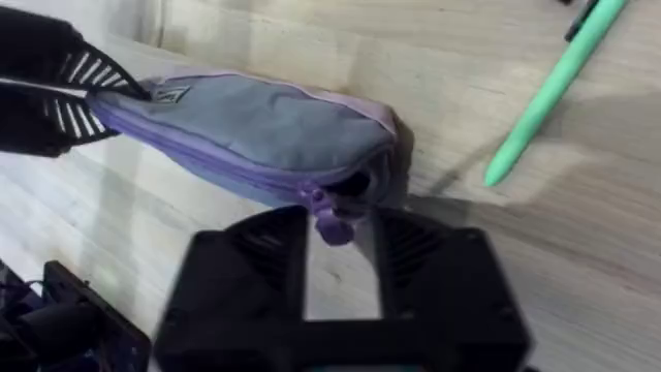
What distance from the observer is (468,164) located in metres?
0.223

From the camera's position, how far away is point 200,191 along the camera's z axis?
1.105 ft

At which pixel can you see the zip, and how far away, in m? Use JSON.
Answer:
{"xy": [238, 169], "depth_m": 0.201}

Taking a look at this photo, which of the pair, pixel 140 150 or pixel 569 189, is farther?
pixel 140 150

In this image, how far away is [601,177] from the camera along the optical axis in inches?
7.54

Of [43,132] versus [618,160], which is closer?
[618,160]

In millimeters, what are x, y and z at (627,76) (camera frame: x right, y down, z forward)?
(142, -50, 183)

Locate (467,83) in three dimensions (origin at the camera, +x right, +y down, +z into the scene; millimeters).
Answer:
(77, -57, 219)

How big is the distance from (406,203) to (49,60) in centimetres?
24.5

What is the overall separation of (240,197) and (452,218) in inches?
6.80

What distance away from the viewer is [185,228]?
0.351 m

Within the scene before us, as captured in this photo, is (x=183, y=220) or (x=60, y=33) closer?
(x=60, y=33)

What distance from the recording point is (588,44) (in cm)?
18.4

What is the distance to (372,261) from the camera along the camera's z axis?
25.9 centimetres

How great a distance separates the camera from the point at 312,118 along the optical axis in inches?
8.66

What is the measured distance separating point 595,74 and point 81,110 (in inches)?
12.25

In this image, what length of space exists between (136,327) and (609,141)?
44.5 cm

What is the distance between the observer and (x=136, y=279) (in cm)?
39.5
